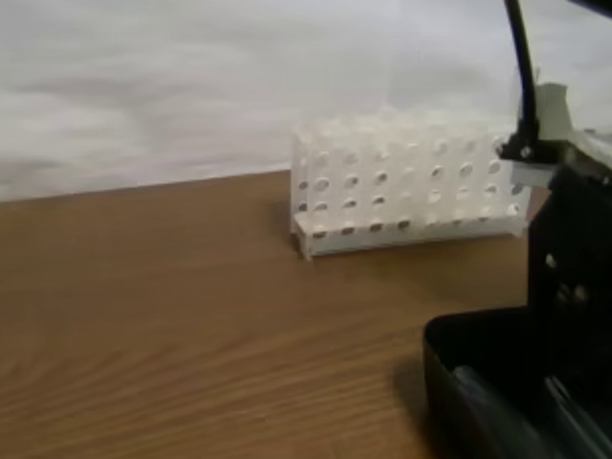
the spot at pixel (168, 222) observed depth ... 551 millimetres
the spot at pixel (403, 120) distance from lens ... 513 millimetres
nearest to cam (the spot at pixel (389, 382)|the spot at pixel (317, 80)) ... the spot at pixel (389, 382)
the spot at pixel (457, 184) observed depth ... 511 millimetres
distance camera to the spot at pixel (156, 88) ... 587 millimetres
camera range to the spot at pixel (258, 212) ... 571 millimetres
